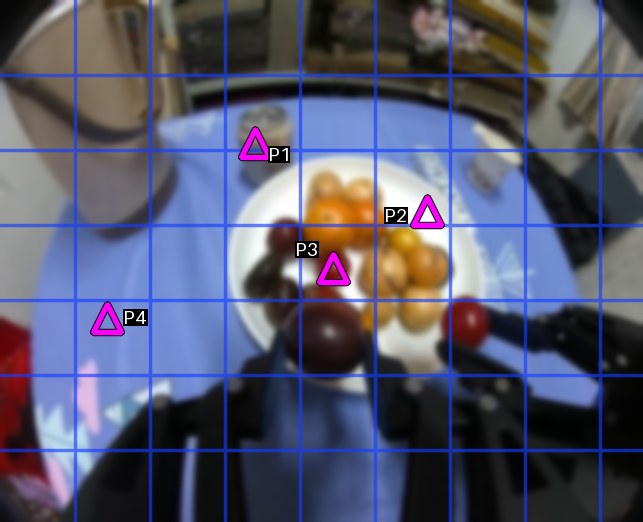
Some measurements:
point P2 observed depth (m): 0.29
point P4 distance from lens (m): 0.21
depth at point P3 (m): 0.23
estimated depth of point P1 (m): 0.25
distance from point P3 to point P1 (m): 0.16
